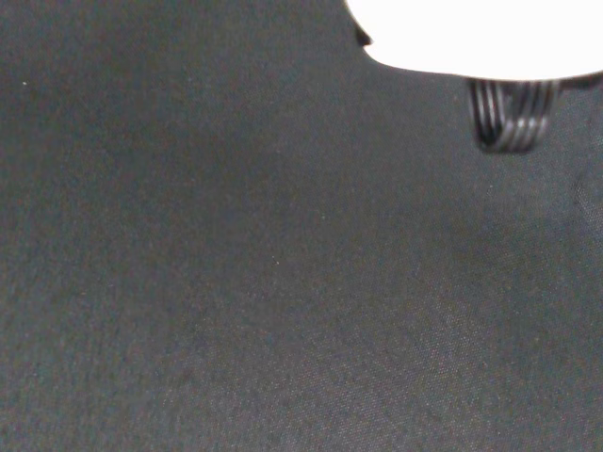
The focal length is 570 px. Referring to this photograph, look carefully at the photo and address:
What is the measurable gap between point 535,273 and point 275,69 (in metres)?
0.112

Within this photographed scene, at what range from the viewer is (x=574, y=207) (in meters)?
0.193

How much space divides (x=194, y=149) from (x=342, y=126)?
0.052 m

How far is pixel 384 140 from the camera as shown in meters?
0.198

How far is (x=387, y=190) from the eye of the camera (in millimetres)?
196

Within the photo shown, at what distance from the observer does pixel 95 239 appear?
19.9cm

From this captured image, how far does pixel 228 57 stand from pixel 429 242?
9.5 centimetres

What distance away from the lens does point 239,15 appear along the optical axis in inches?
8.03

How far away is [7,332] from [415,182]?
0.486ft

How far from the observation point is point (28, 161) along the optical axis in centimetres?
20.3

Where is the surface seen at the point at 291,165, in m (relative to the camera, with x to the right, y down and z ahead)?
(-0.004, -0.021, 0.199)

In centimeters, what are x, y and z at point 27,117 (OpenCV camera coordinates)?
(-9.7, -3.9, 20.4)

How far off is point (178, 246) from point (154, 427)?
0.199 feet

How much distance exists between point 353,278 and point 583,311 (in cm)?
7.5

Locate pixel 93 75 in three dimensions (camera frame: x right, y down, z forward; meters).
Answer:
(-0.074, -0.053, 0.204)

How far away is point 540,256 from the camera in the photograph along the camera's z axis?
19.2 cm

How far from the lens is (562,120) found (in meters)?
0.196

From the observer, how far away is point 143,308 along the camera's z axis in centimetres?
19.6
